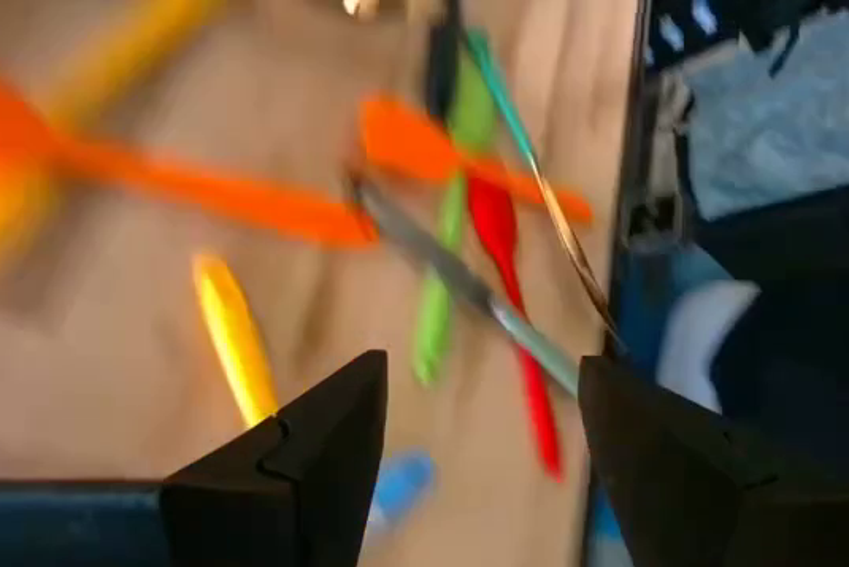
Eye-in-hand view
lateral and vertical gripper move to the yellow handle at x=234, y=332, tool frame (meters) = 0.092 left and 0.032 down
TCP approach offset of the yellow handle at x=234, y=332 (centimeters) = 9.4
